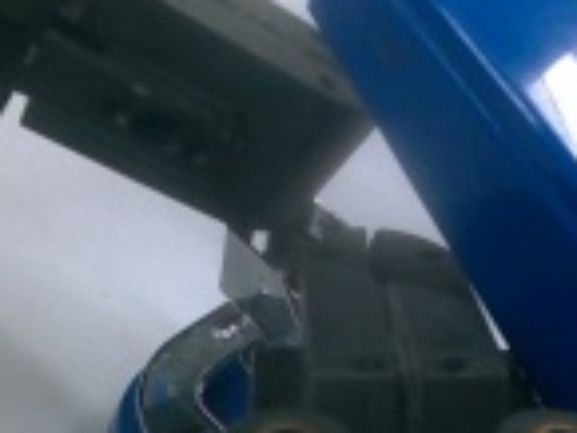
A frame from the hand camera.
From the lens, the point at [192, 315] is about 159 mm away.
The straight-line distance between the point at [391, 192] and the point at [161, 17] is 102 mm.
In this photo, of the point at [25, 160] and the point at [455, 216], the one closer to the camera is the point at [455, 216].
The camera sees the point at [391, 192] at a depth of 189 mm.
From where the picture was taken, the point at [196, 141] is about 104 mm away.
